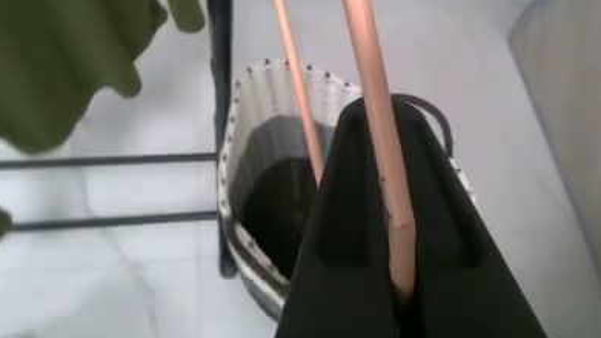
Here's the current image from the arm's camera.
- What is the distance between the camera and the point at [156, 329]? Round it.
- About 4 ft.
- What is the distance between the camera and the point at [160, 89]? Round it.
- About 4 ft.
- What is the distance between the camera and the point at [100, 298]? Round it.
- About 4 ft.
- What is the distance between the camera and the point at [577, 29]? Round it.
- About 4 ft.
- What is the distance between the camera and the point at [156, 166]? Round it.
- About 4 ft.
